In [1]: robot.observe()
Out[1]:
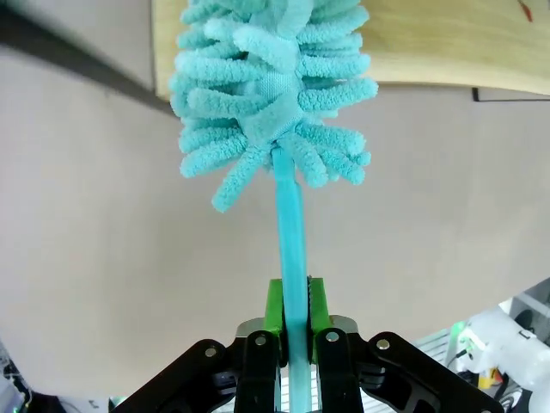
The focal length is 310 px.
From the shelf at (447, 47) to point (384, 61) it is 61 mm.
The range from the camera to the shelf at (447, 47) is 188 mm.
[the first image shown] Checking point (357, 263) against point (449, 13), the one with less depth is point (449, 13).
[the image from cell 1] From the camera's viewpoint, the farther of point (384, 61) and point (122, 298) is point (122, 298).
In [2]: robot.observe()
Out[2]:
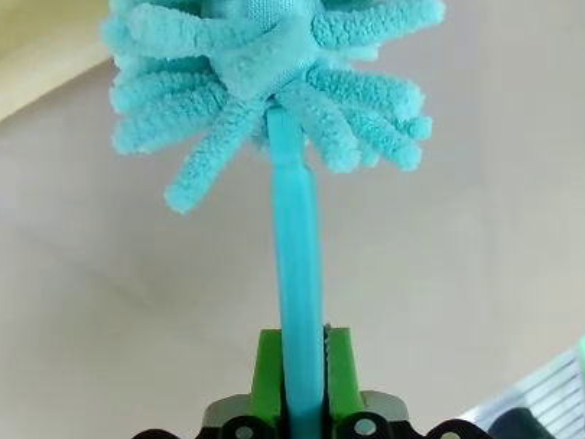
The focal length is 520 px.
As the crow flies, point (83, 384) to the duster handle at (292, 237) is 339 mm.
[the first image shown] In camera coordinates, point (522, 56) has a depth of 199 mm.
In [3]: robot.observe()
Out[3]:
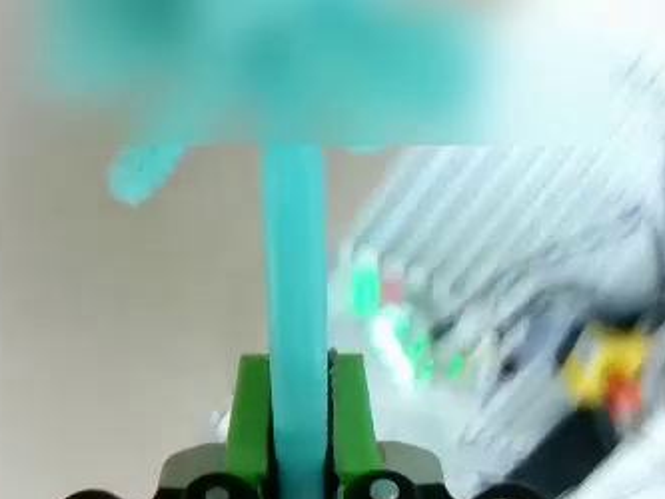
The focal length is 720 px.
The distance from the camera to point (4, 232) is 378 mm.
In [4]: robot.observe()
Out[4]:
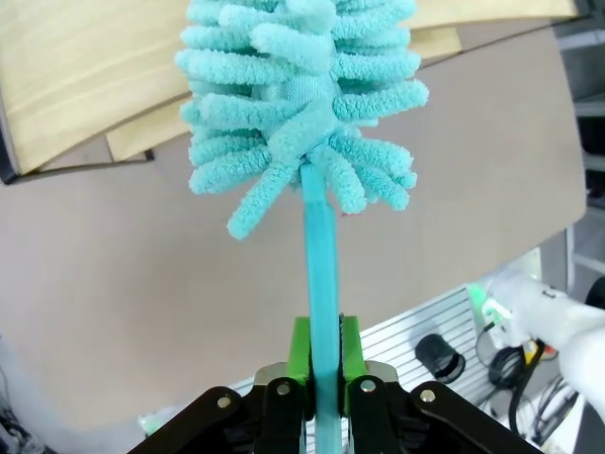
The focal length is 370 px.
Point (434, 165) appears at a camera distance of 566 mm.
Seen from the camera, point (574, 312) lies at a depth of 581 mm.
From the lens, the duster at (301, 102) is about 101 mm away.
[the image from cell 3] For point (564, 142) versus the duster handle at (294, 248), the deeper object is point (564, 142).
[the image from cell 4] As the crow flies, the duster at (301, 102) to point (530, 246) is 713 mm.
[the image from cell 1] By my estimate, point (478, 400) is 64 mm from the camera.
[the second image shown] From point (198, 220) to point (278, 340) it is 242 mm.
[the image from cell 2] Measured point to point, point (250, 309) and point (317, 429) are 274 mm apart.
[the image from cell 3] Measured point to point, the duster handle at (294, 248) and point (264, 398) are 31 mm apart.
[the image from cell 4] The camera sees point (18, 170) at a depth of 154 mm.
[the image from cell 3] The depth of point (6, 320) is 411 mm.
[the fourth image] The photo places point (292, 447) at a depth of 81 mm.
